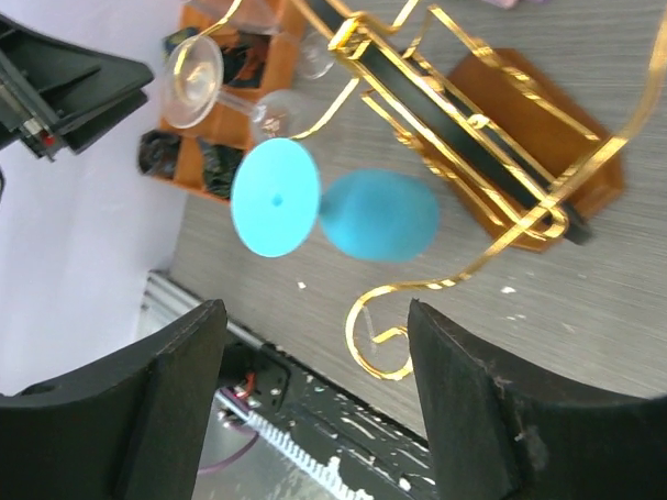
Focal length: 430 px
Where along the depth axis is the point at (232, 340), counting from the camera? 0.677 m
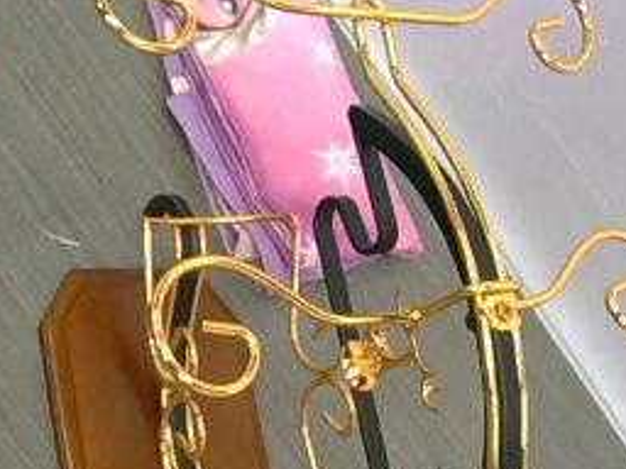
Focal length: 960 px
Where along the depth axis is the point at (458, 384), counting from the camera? 0.737 m
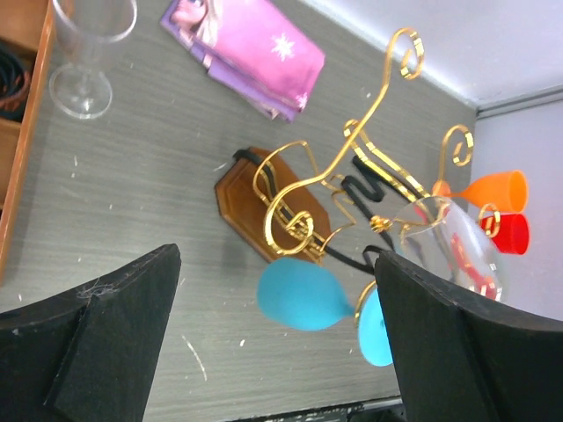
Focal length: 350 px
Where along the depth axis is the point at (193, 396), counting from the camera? 0.487 m
